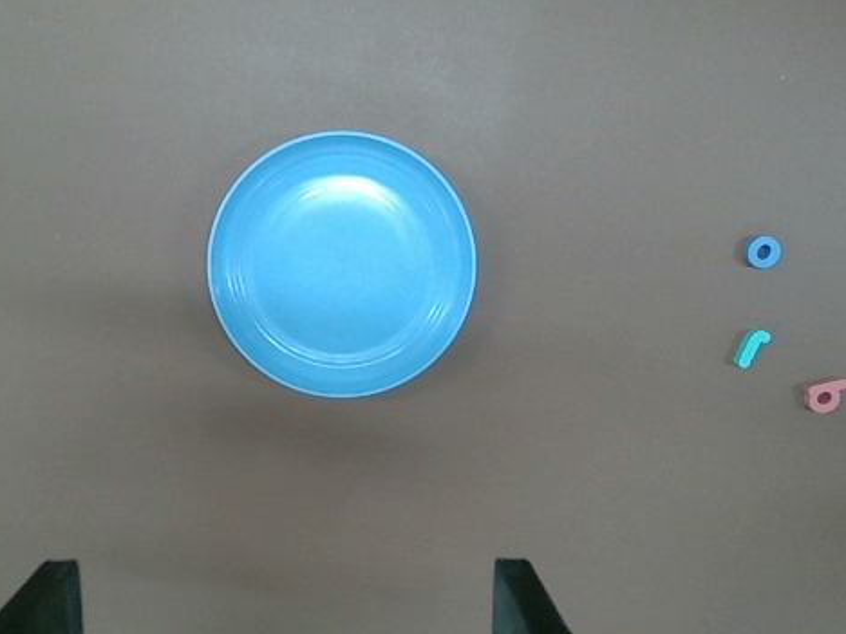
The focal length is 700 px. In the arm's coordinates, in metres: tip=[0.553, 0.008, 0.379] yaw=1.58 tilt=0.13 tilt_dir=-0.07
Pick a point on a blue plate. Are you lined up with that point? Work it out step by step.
Blue plate: at (340, 255)
Going straight down, the gripper lands at: (324, 284)
Gap right in the image ≈ 0.012 m
Gap up in the image ≈ 0.022 m
Image right, in the arm's axes = (cos(yaw), sin(yaw)) = (cos(1.58), sin(1.58)) = (-0.009, 1.000)
Image up, in the arm's axes = (-sin(yaw), cos(yaw)) = (-1.000, -0.009)
Move = gap right * image right + gap up * image up = 0.012 * (-0.009, 1.000) + 0.022 * (-1.000, -0.009) = (-0.022, 0.012) m
Goal = tip + move = (0.553, 0.008) + (-0.022, 0.012) = (0.531, 0.020) m
Distance to move = sqrt((-0.022)^2 + 0.012^2) = 0.025 m
Lined up (within 0.02 m)? 0.025 >= 0.02, so no
